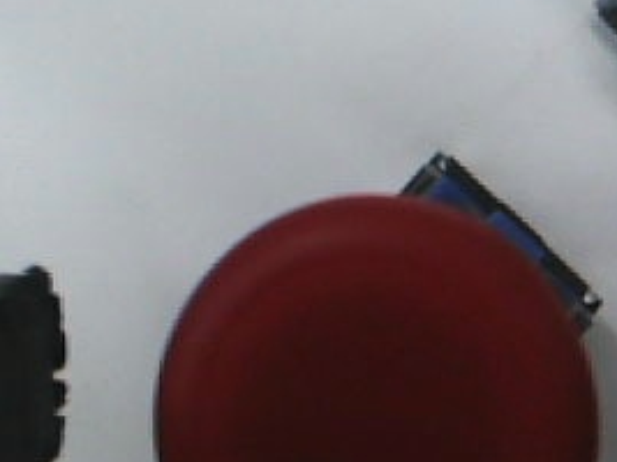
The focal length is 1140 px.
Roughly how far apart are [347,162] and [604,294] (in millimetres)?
43

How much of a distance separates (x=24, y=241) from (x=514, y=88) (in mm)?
80

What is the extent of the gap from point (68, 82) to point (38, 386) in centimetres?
7.7

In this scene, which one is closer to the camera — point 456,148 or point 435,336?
point 435,336

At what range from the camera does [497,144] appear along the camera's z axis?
16.9cm

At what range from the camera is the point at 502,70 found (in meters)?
0.168

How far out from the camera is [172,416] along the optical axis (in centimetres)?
10.2

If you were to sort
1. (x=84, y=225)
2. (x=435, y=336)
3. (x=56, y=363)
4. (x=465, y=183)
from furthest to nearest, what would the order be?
(x=84, y=225) > (x=465, y=183) > (x=56, y=363) > (x=435, y=336)

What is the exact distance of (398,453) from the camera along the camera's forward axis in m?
0.097

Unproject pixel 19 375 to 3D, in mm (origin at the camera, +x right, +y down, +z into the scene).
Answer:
(-26, 13, 110)

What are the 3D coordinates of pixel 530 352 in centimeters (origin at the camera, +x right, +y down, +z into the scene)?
(1.8, 1.0, 9.5)

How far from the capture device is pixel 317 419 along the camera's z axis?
9.8cm

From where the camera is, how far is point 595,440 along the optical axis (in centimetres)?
9.7

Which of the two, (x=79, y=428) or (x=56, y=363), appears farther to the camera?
(x=79, y=428)

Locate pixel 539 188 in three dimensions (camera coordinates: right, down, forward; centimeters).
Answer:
(3.4, -0.6, 16.8)

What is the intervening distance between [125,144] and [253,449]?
0.296 feet

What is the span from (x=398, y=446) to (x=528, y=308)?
16mm

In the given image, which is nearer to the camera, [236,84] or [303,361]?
[303,361]

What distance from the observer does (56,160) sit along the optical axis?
182 mm

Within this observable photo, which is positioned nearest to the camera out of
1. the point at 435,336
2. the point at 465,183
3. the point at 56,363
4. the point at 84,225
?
the point at 435,336

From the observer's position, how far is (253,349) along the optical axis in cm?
9.9

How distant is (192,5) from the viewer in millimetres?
177
